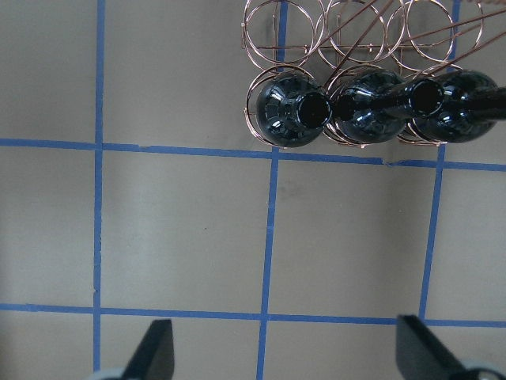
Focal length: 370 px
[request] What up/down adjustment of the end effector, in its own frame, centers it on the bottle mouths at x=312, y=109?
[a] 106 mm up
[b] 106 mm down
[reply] [a]
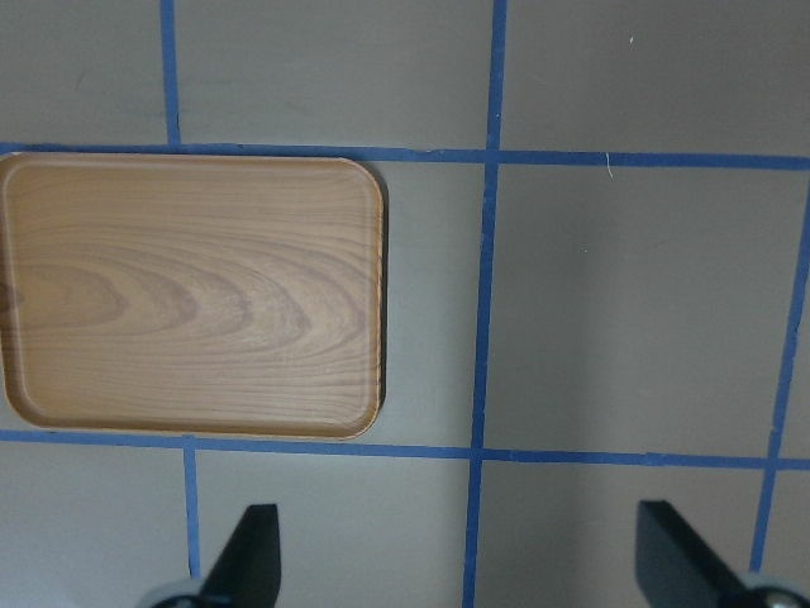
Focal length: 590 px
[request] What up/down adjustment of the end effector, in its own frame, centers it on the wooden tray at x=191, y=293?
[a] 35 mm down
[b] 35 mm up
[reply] [b]
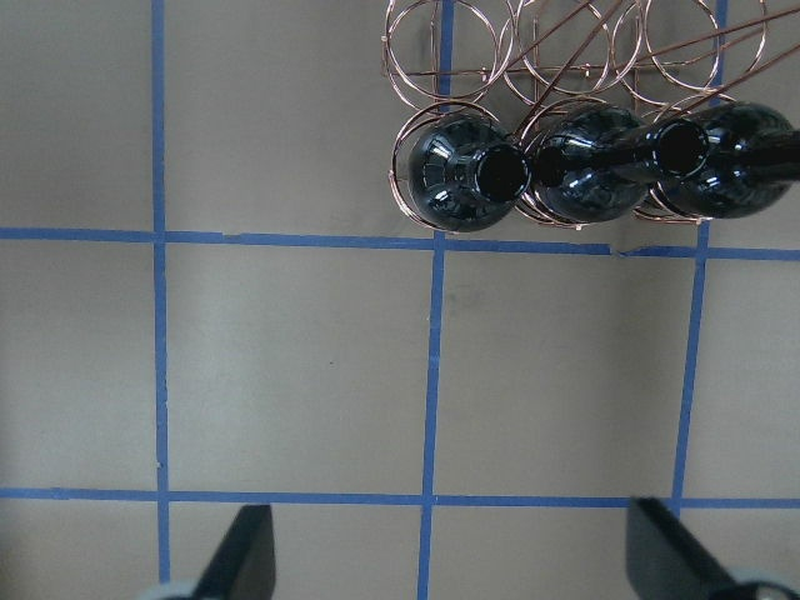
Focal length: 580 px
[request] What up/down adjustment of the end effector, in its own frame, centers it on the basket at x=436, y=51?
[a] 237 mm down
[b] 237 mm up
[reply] [b]
